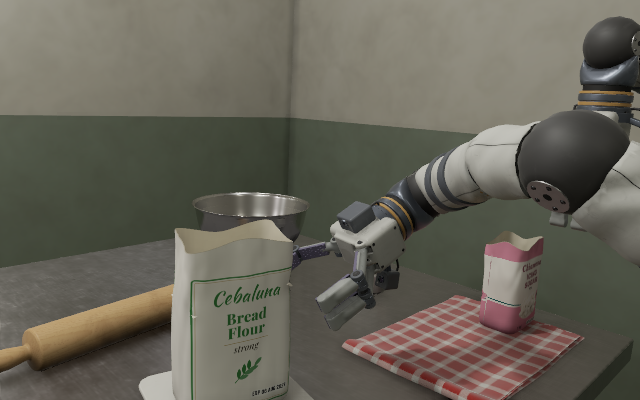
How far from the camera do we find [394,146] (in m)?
2.135

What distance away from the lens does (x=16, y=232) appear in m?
1.777

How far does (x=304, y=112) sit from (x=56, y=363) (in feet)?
6.368

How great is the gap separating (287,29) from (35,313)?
75.64 inches

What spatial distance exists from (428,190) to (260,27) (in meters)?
1.933

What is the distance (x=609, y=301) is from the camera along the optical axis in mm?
1617

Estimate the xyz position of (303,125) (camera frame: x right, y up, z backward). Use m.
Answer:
(-0.079, 0.357, -2.502)

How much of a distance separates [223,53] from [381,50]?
2.207ft

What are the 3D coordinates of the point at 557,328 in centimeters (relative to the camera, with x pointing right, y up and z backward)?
(39.1, -21.2, -86.0)

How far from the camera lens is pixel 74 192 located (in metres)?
1.891

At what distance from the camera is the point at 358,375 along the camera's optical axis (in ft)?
2.291

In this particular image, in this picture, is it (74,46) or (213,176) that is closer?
(74,46)

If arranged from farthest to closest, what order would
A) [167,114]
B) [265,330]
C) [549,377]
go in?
1. [167,114]
2. [549,377]
3. [265,330]

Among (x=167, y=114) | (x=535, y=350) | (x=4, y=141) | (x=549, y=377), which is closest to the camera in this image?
(x=549, y=377)

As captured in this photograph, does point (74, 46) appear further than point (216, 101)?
No

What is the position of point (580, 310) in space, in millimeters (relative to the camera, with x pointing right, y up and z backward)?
(839, -356, -1682)

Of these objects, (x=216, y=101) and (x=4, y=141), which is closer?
(x=4, y=141)

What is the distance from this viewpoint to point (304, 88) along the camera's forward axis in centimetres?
247.5

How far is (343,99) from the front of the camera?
90.88 inches

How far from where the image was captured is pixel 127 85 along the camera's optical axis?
6.448ft

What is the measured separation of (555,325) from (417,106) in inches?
50.76

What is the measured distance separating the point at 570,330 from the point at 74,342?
763 millimetres

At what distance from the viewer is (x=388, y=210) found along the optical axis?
2.147 feet
